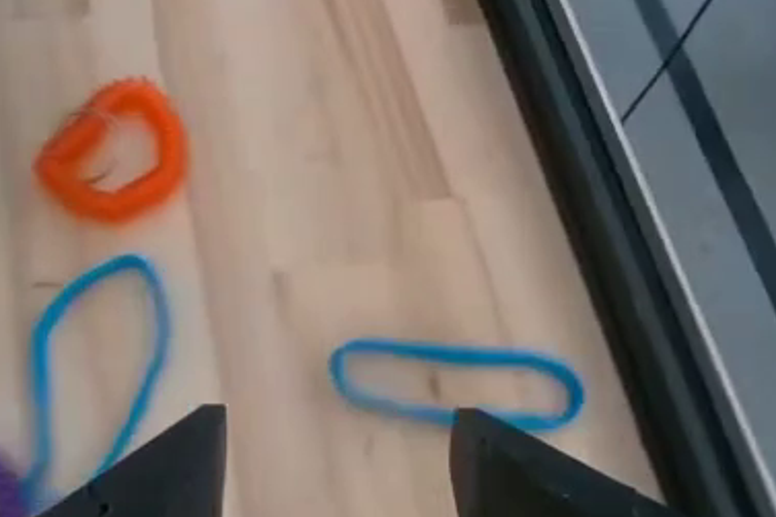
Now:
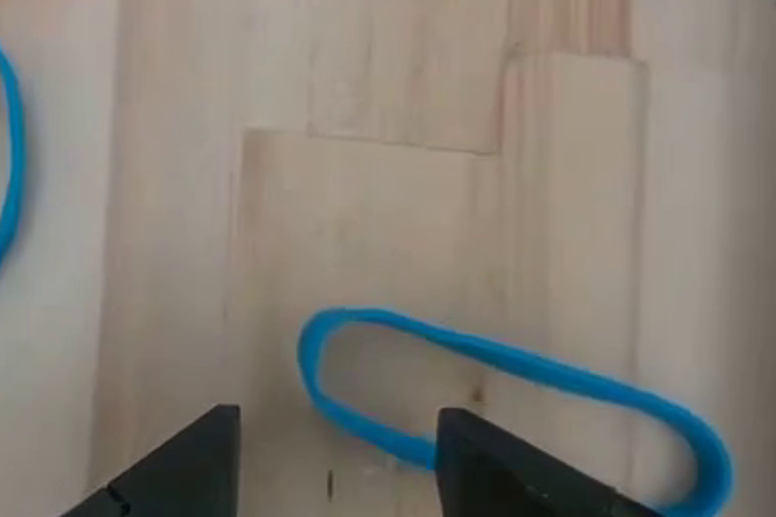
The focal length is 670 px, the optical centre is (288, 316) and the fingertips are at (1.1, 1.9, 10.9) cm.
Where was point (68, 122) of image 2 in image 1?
[180, 288]
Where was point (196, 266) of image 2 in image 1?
[262, 342]
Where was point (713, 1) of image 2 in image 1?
[486, 168]
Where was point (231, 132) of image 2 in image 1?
[265, 276]
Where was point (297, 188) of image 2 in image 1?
[304, 296]
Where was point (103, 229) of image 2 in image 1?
[210, 337]
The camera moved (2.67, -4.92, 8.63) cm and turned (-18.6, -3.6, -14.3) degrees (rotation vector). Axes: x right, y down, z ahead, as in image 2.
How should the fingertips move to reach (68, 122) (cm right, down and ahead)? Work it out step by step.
Match in image 1: (180, 288)
Lens distortion: small
Without the rotation = (180, 288) rotated by (18.6, 3.6, 14.3) degrees = (256, 39)
Shift in x = 256 − 68 = 188 px
Pixels from centre = 256 − 288 = -32 px
Depth = (focal length × move right − pixels from centre × move ahead) / shift = (670 × 2.67 − (-32) × 8.63) / 188 = (1788.9 − (-276.16)) / 188 = 2065.06 / 188 = 11.0 cm
Right of the camera = (x − centre x) × depth / focal length = (68 − 288) × 11.0 / 670 = -3.6 cm
Down from the camera = (y − centre y) × depth / focal length = (122 − 316) × 11.0 / 670 = -3.2 cm
Offset = (right, down, depth) − fingertips = (-3.6, -3.2, 11.0) − (1.1, 1.9, 10.9) = (-4.7, -5.1, 0.1) cm
Between the fingers? no
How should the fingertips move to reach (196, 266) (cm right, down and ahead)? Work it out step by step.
Match in image 1: (262, 342)
Lens distortion: small
Without the rotation = (262, 342) rotated by (18.6, 3.6, 14.3) degrees = (326, 119)
Shift in y = 119 − 266 = -147 px
Pixels from centre = 119 − 316 = -197 px
Depth = (focal length × move down − pixels from centre × move ahead) / shift = (670 × (-4.92) − (-197) × 8.63) / (-147) = (-3296.4 − (-1700.11)) / (-147) = -1596.29 / (-147) = 10.9 cm
Right of the camera = (x − centre x) × depth / focal length = (196 − 288) × 10.9 / 670 = -1.5 cm
Down from the camera = (y − centre y) × depth / focal length = (266 − 316) × 10.9 / 670 = -0.8 cm
Offset = (right, down, depth) − fingertips = (-1.5, -0.8, 10.9) − (1.1, 1.9, 10.9) = (-2.6, -2.7, 0.0) cm
Between the fingers? no
